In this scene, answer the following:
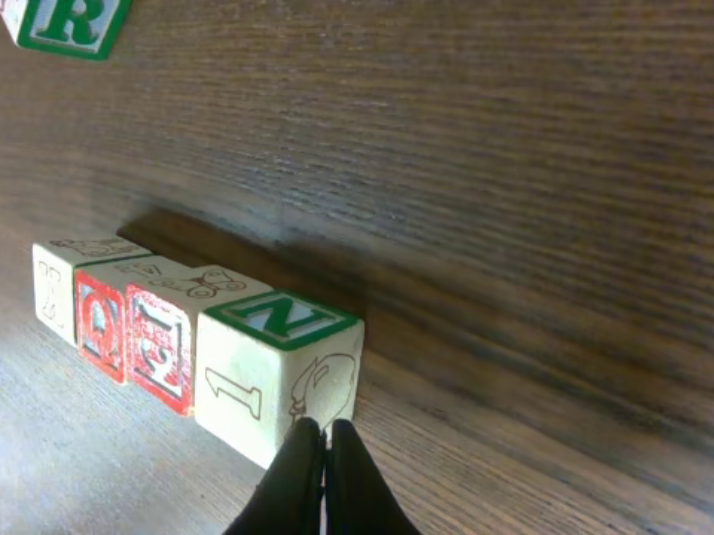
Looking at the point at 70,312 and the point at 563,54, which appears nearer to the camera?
the point at 563,54

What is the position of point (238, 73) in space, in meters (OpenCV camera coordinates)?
(-0.034, -0.056, 0.136)

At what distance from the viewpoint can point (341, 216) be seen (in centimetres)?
12.2

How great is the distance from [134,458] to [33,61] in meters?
0.18

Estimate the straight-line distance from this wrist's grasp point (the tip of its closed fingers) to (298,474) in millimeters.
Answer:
26

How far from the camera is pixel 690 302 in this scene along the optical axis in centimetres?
8.5

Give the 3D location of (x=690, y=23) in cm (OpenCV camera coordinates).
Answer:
(5.2, -3.9, 7.9)

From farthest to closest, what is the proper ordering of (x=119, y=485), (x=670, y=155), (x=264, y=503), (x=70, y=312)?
(x=119, y=485) → (x=70, y=312) → (x=670, y=155) → (x=264, y=503)

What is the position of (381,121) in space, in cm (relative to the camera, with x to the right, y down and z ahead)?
(0.6, -3.4, 11.2)

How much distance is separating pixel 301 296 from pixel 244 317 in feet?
0.07

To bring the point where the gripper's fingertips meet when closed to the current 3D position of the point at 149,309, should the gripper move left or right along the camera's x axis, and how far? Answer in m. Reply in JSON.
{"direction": "left", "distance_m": 0.046}

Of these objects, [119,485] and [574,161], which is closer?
[574,161]

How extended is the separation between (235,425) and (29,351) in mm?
215

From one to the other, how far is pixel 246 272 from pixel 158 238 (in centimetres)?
4.6

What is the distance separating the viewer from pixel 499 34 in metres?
0.10

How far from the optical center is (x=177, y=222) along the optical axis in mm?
161

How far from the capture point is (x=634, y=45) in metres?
0.08

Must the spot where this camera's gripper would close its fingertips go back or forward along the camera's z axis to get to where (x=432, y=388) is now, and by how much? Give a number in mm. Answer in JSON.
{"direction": "forward", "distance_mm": 20}

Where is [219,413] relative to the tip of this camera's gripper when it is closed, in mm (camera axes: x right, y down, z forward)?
(-25, 0, 16)

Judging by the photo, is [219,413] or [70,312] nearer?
[219,413]

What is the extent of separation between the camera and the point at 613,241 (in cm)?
9.0

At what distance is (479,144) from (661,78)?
0.03m

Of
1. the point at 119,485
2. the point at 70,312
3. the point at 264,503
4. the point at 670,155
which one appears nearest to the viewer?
the point at 264,503

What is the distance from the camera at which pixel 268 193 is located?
0.445 feet

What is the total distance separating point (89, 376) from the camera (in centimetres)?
21.6

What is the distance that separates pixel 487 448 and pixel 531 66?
0.08 m

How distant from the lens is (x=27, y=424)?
0.898 ft
